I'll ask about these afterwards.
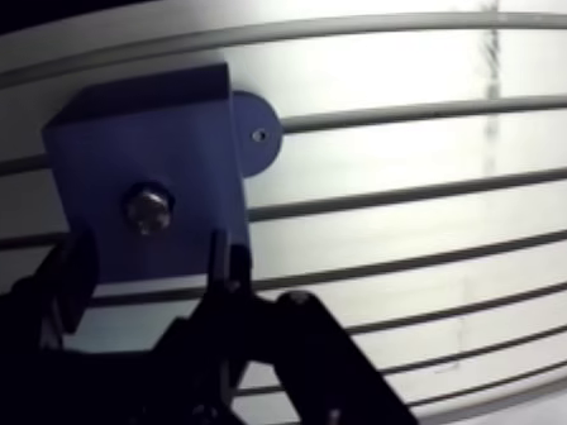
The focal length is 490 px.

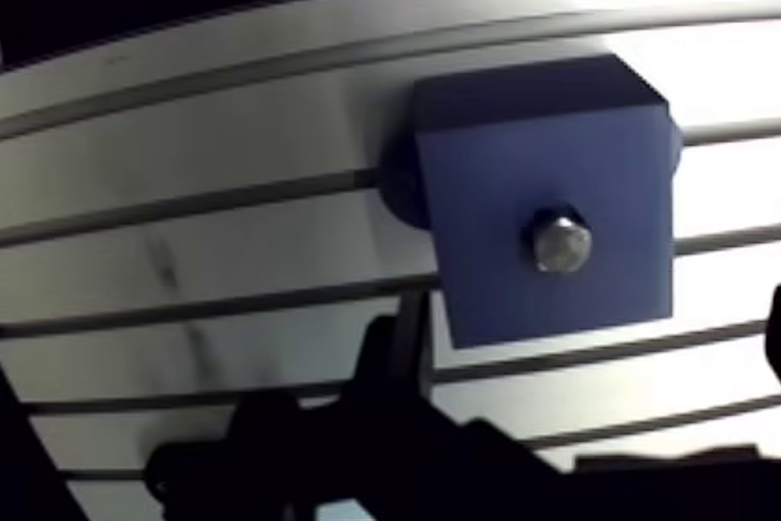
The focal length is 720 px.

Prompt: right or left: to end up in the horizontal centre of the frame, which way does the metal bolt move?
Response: left

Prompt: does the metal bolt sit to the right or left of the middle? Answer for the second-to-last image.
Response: left

